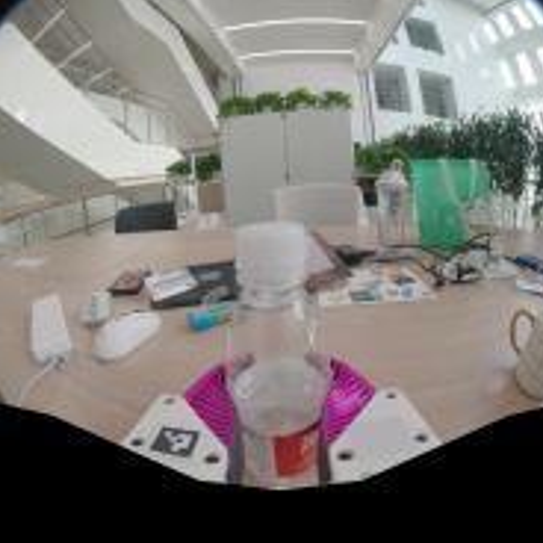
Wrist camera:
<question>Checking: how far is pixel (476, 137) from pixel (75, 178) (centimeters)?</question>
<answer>528.9</answer>
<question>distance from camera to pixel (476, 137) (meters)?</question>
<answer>2.107</answer>
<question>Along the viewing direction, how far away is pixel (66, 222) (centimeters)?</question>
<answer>250.8</answer>
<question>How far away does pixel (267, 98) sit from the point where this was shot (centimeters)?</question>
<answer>259.6</answer>
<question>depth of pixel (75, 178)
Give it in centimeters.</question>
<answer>249.4</answer>
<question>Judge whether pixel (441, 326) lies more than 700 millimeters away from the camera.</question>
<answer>No</answer>
